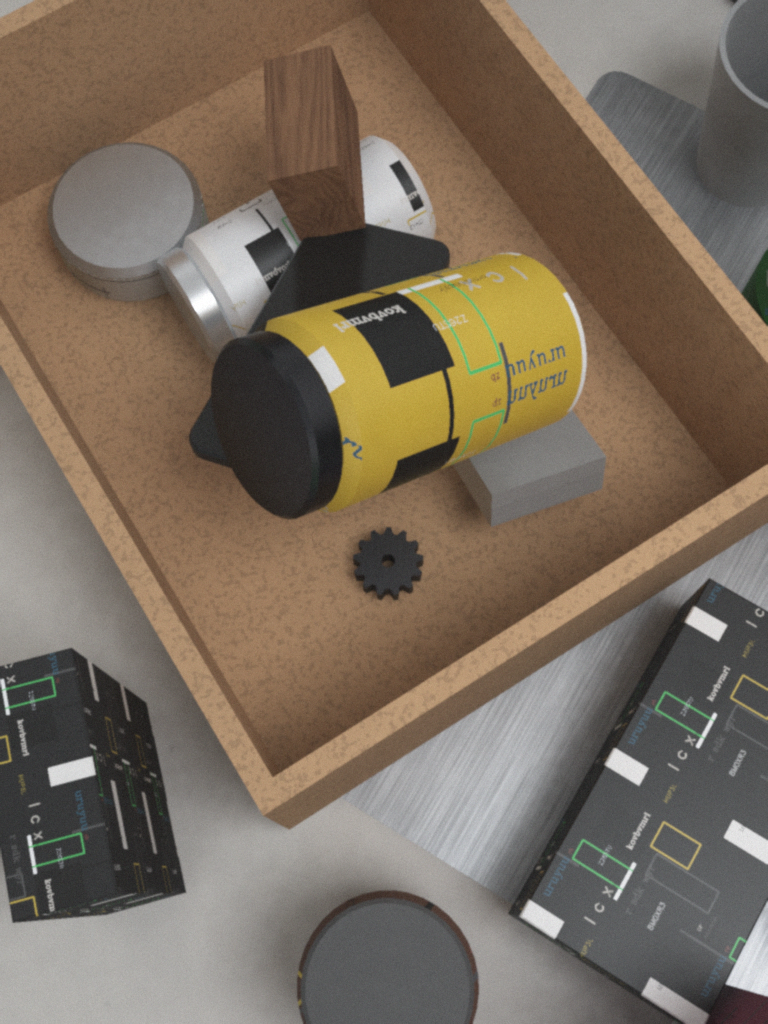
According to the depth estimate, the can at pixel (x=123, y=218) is 66 cm from the camera.
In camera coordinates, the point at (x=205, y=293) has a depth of 61 cm.
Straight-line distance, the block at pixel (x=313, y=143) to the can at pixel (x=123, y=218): 14 cm.
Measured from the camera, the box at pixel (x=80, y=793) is 46 cm away.
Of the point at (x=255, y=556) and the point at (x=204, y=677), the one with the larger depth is the point at (x=255, y=556).
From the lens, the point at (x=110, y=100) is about 68 cm away.
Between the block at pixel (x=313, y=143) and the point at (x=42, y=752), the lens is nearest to the point at (x=42, y=752).
